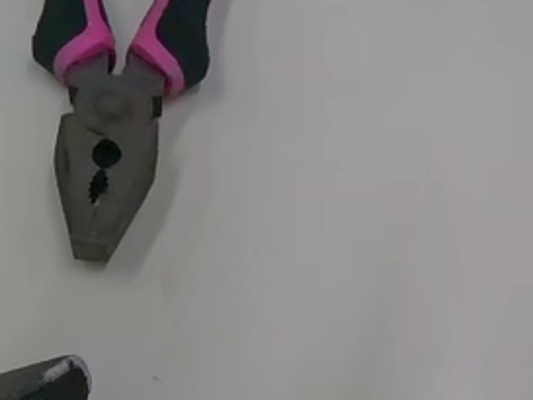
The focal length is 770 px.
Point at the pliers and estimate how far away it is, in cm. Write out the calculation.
Location: (106, 139)
Endpoints: (33, 40), (209, 65)
Size in the image = sqrt((209 - 33)**2 + (65 - 40)**2) = 178 px
Real size ~ 4.9 cm
Depth = focal length * real size / size in the image = 770 * 4.9 / 178 = 21.2 cm
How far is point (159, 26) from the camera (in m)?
0.217
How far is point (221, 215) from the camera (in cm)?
21.4
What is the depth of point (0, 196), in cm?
20.3
